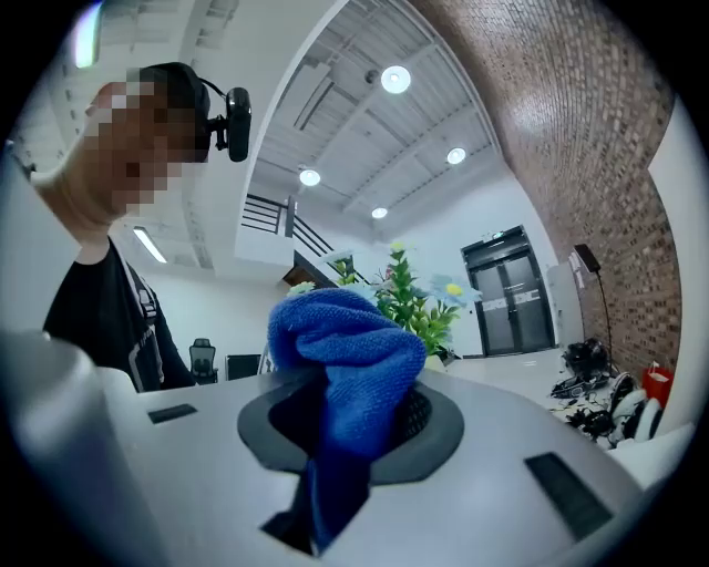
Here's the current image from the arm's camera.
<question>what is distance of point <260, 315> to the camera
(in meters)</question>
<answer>3.642</answer>
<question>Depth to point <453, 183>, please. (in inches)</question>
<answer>179.2</answer>
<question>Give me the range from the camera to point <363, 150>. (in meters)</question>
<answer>4.092</answer>
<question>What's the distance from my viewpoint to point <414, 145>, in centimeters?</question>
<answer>382.2</answer>
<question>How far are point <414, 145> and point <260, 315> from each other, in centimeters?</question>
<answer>604.8</answer>
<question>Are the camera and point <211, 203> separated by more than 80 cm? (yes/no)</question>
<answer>yes</answer>
